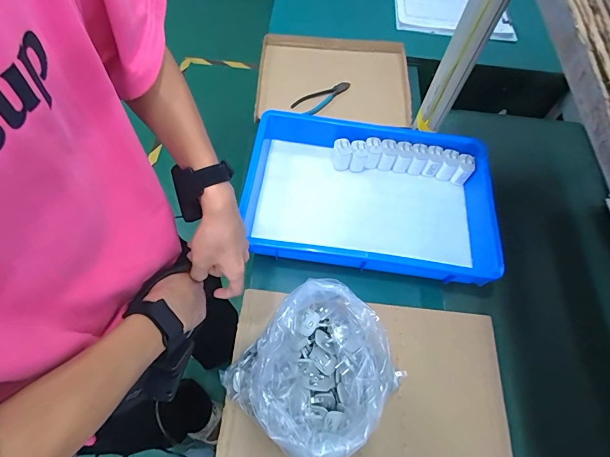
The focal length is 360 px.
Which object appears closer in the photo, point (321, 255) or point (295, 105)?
point (321, 255)

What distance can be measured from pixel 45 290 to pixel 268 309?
0.341m

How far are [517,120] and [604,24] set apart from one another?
2.386 feet

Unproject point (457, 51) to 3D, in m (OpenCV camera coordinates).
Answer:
(0.258, -0.298, 0.611)

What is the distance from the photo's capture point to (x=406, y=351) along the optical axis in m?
0.598

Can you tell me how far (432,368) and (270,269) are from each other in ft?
1.026

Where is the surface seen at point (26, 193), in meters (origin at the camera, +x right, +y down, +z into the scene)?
(-0.188, -0.024, 0.245)

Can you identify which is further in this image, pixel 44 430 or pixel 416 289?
pixel 416 289

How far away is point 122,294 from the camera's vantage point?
41.0 centimetres

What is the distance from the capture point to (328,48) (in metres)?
0.941

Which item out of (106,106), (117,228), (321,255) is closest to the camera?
(106,106)

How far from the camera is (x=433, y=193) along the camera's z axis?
737 mm

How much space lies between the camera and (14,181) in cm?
23.1

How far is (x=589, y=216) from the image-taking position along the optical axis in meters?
0.769

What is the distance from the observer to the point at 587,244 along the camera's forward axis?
75.4cm

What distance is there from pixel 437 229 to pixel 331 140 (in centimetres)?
28.2

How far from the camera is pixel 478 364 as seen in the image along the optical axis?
0.588 meters

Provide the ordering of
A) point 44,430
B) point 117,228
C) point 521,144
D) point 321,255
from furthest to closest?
point 521,144 → point 321,255 → point 117,228 → point 44,430

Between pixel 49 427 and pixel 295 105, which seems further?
pixel 295 105

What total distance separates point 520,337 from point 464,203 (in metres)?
0.266

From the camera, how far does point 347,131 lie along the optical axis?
2.443ft

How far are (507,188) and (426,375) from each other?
22.53 inches

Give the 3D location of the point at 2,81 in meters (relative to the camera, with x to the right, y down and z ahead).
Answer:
(-0.172, -0.084, 0.206)
